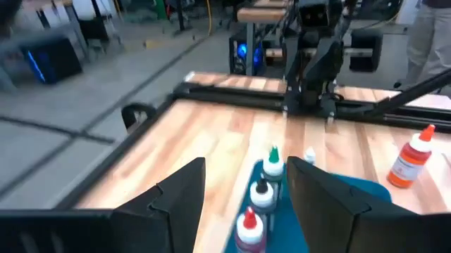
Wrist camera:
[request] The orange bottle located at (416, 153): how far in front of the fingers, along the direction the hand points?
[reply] 22.0 centimetres
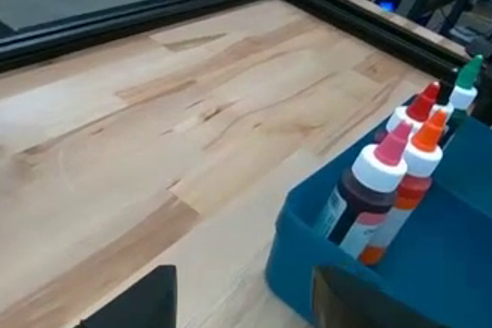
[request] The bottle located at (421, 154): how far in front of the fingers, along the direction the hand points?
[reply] 18.2 centimetres
